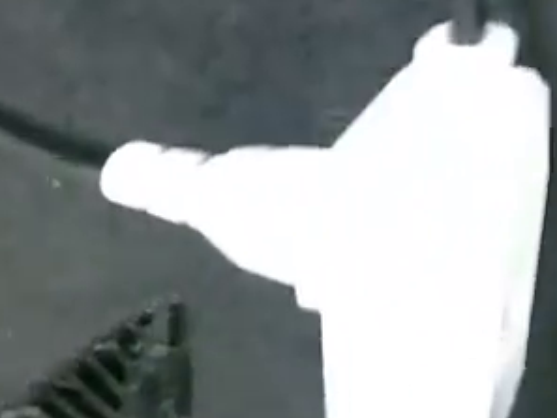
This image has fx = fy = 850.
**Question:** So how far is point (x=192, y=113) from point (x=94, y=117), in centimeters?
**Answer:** Approx. 1.8 centimeters.

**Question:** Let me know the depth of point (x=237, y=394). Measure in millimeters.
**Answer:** Approx. 160 millimeters.

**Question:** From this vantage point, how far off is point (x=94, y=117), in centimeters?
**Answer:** Approx. 13.4 centimeters.

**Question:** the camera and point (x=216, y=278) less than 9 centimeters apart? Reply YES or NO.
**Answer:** NO.

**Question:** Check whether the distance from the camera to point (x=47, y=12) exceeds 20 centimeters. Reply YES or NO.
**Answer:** NO.

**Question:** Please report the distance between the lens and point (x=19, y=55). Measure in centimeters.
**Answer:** Approx. 13.2 centimeters.

